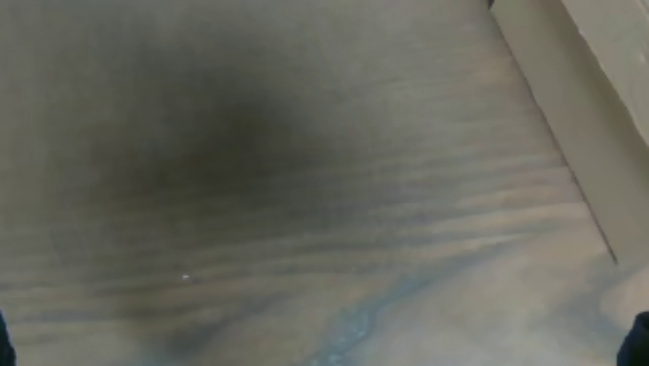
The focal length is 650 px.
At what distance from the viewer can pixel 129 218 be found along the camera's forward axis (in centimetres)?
28.3

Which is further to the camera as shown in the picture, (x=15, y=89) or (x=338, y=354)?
(x=15, y=89)

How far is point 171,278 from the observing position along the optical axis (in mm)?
277

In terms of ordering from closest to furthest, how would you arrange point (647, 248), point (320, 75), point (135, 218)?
point (647, 248) < point (135, 218) < point (320, 75)

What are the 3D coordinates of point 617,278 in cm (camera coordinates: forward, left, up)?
(28.8, -12.6, -4.0)

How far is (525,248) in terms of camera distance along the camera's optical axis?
28.9 centimetres

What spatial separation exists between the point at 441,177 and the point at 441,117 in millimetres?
29

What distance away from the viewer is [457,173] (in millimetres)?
297

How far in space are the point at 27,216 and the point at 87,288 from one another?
0.139 feet

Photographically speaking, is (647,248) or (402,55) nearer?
(647,248)

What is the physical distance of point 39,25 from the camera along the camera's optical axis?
306mm

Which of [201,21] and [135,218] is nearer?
[135,218]

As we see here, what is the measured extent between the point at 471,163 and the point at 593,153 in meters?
0.052

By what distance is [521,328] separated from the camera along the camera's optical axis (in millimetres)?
280

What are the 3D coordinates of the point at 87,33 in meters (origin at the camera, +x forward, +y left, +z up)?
(0.306, 0.115, 0.072)

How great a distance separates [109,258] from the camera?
0.912 feet

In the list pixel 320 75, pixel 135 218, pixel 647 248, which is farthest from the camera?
pixel 320 75

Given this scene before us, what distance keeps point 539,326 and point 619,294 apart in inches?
1.53

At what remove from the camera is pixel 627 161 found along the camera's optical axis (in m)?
0.254

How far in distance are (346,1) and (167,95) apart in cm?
9.9

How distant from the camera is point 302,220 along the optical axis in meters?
0.287

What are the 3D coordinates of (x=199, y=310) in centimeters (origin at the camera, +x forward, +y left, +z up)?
(27.4, 5.2, -5.2)

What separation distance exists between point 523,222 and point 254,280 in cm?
12.0
